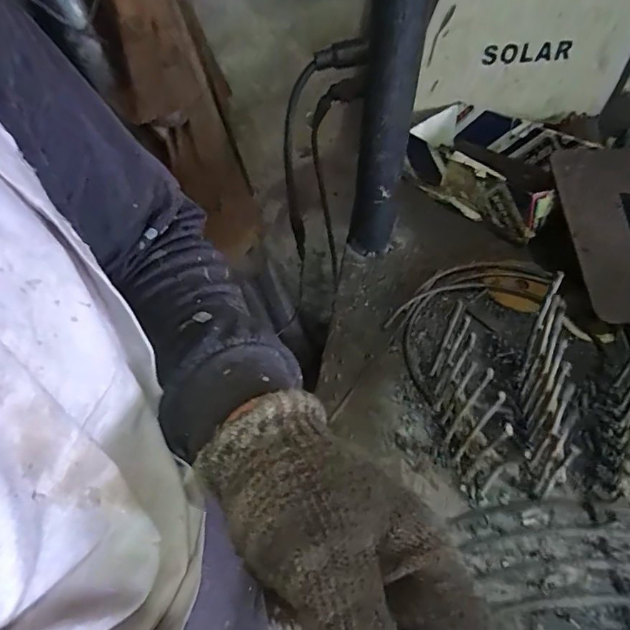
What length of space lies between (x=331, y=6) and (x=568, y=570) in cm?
94.2

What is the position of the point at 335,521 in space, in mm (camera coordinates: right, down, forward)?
(8, 74, 163)

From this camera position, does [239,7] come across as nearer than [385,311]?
No

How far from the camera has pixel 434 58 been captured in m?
0.695

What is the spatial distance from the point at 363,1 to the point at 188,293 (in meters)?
0.791

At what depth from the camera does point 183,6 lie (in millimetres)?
819

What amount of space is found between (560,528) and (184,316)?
335 mm

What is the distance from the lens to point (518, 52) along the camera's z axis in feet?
2.253

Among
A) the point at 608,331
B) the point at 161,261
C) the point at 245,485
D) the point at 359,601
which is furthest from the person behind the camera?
the point at 608,331

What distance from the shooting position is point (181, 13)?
0.815m

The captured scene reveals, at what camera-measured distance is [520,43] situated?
26.66 inches

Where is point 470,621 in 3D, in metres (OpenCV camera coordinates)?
(0.055, 0.108, 0.155)

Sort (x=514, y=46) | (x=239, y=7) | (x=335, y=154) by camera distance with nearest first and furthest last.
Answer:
1. (x=514, y=46)
2. (x=239, y=7)
3. (x=335, y=154)

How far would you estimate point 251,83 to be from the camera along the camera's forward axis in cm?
104.8

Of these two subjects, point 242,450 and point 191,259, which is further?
point 191,259

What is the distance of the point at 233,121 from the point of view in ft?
3.720

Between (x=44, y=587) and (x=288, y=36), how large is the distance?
3.319 ft

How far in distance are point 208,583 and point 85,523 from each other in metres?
0.097

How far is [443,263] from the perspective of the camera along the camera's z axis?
592 mm

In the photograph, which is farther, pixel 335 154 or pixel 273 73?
pixel 335 154

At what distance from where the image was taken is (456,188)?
25.95 inches

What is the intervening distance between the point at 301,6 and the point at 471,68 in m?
0.395

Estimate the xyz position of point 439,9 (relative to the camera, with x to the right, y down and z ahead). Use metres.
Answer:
(0.159, -0.379, 0.634)
